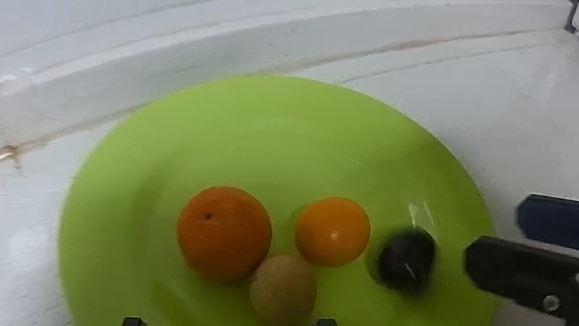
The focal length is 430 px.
the orange fruit near (224,228) - width: 4.0 cm
the yellow-green round fruit near (282,289) width estimate: 2.7 cm
closer: the green plate or the orange fruit near (224,228): The orange fruit
